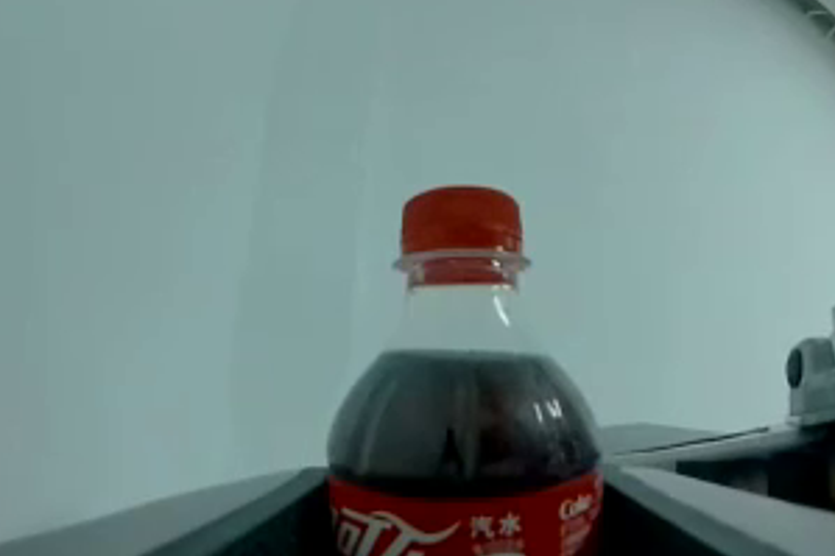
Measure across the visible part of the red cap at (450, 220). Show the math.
True size ≈ 3.1 cm
Endpoints: (402, 222), (519, 219)
Size in pixels = √((519 - 402)² + (222 - 219)²) = 117 px
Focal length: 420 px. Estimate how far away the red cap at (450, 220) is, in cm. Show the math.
Distance from the camera = focal length · true size / size in pixels = 420 · 3.1 / 117 = 11.1 cm
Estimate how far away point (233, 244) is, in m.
0.490
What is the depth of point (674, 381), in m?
0.762
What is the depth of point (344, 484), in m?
0.089
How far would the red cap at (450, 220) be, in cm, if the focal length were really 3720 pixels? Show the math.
Distance from the camera = focal length · true size / size in pixels = 3720 · 3.1 / 117 = 98.6 cm
